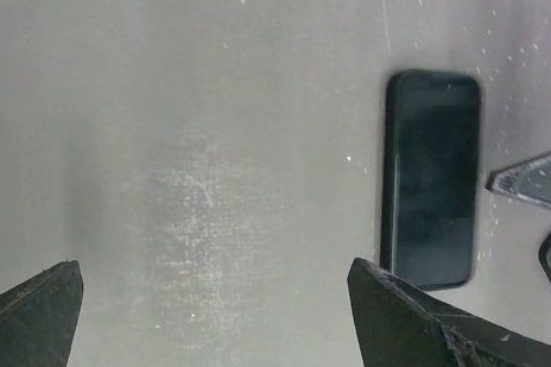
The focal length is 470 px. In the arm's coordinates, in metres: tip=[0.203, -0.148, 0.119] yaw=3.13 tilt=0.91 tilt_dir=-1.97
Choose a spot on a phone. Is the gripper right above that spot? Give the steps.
Phone: at (432, 106)
Where the gripper would land: (127, 240)
Gap right in the picture ≈ 0.207 m
Gap up in the picture ≈ 0.083 m
Picture right, in the arm's axes = (cos(yaw), sin(yaw)) = (cos(3.13), sin(3.13)) = (-1.000, 0.012)
Picture up, in the arm's axes = (-sin(yaw), cos(yaw)) = (-0.012, -1.000)
Move = gap right · picture right + gap up · picture up = 0.207 · (-1.000, 0.012) + 0.083 · (-0.012, -1.000) = (-0.208, -0.081) m
Target = tip + move = (0.203, -0.148) + (-0.208, -0.081) = (-0.005, -0.229) m
Distance to move = √((-0.208)² + (-0.081)²) = 0.223 m
Lined up (within 0.02 m)? 0.223 ≥ 0.02, so no
